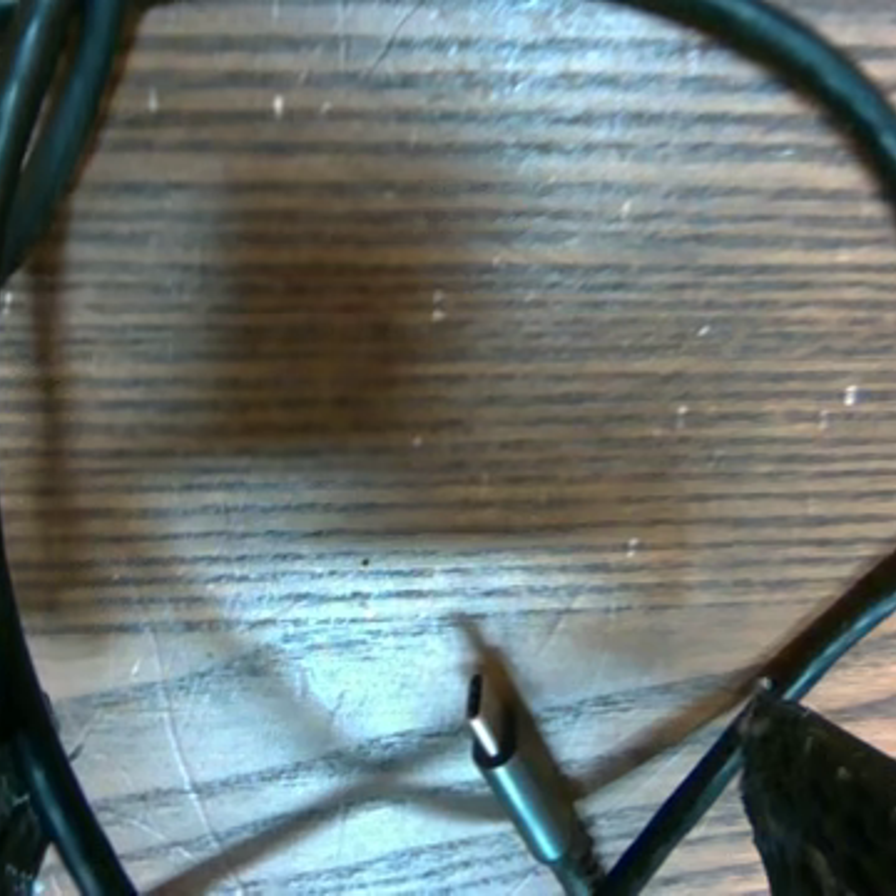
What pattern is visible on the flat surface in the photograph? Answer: The surface has a wood-grain pattern of dark, mostly horizontal streaks.
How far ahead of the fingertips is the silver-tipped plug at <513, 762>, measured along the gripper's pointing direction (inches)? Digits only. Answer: 0.5
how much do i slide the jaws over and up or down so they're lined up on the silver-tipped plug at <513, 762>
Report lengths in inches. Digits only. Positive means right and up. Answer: [0.6, -0.7]
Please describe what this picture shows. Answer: The picture shows a dark cable looping across a wooden surface, with a metal-tipped connector near the bottom and dark gripper parts at the lower edges.
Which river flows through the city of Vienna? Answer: The Danube
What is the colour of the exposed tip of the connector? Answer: Silver
